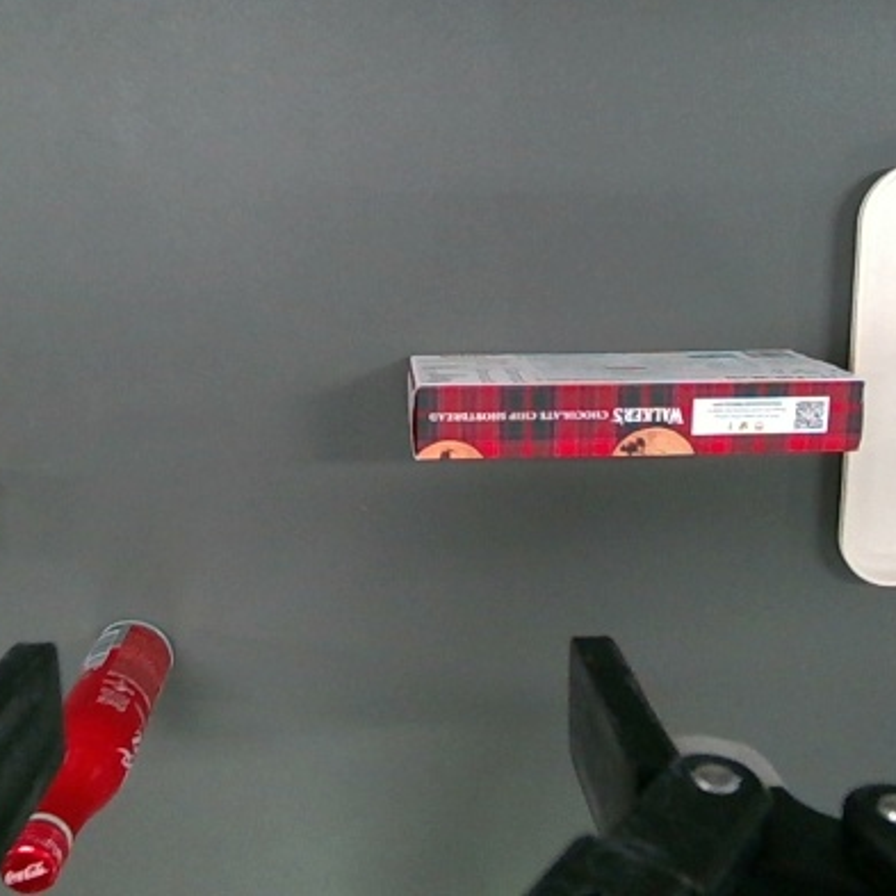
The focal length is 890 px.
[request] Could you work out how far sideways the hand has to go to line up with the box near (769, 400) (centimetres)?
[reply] right: 22.1 centimetres
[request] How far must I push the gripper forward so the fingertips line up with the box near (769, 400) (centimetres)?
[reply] 29.8 centimetres
